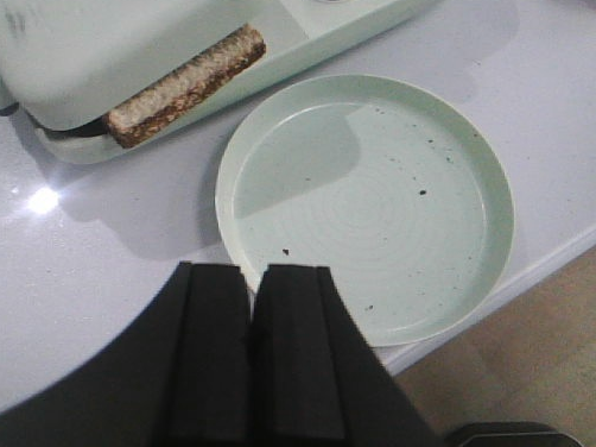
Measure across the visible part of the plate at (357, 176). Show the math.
Real span ≈ 18.5 cm
Opposite edges: (230, 140), (503, 267)
Apparent span = √((503 - 230)² + (267 - 140)²) = 301 px
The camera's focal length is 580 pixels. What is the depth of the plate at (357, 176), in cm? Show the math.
Distance from the camera = focal length · real span / apparent span = 580 · 18.5 / 301 = 35.6 cm
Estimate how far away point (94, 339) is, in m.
0.347
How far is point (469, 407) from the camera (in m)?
1.037
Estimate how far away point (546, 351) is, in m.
1.081
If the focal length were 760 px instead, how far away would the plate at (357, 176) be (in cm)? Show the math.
Distance from the camera = focal length · real span / apparent span = 760 · 18.5 / 301 = 46.7 cm
